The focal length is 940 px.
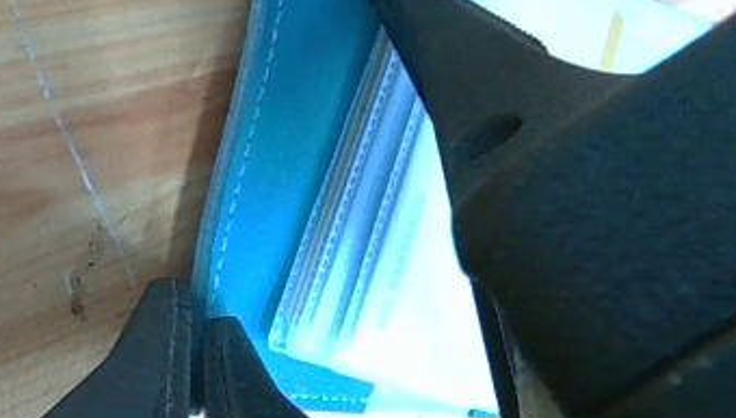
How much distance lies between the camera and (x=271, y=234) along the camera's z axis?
151mm

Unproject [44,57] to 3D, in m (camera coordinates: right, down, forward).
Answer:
(-0.044, -0.021, 0.122)

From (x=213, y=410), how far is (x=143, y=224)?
49 mm

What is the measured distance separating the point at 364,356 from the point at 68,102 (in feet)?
0.228

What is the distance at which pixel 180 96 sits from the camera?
0.142m

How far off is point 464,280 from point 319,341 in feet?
0.115

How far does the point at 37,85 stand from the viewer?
0.402 feet

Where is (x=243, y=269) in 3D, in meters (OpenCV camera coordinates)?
(-0.020, 0.010, 0.149)

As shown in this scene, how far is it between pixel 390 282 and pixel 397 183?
17mm

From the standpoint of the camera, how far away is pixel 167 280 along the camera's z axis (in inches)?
5.76

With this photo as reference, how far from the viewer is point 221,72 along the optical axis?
0.484 ft

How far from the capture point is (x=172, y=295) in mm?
141

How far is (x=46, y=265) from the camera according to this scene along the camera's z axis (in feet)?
0.425

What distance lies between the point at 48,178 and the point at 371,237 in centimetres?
5.6

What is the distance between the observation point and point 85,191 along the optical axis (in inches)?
5.21

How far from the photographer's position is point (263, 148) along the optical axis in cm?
14.6

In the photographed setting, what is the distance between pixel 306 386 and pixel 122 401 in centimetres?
7.0

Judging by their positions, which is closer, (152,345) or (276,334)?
(152,345)

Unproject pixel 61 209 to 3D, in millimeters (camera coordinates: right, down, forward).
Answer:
(-44, 0, 130)
